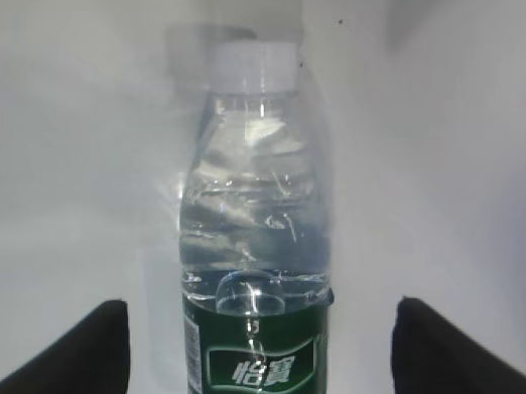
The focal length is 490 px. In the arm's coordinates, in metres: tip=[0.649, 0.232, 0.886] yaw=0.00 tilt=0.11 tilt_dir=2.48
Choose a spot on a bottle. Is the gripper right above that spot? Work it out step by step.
Bottle: at (254, 245)
Spot straight below the gripper: (273, 241)
Gap right in the image: about -0.006 m
Gap up in the image: about -0.001 m
Image right, in the arm's axes = (cos(yaw), sin(yaw)) = (cos(0.00), sin(0.00)) = (1.000, 0.000)
Image up, in the arm's axes = (-sin(yaw), cos(yaw)) = (0.000, 1.000)
Move = gap right * image right + gap up * image up = -0.006 * (1.000, 0.000) + (-0.001) * (0.000, 1.000) = (-0.006, -0.001) m
Goal = tip + move = (0.649, 0.232) + (-0.006, -0.001) = (0.643, 0.231) m
Length of the move = sqrt((-0.006)^2 + (-0.001)^2) = 0.006 m
Lined up (within 0.02 m)? 0.006 < 0.02, so yes
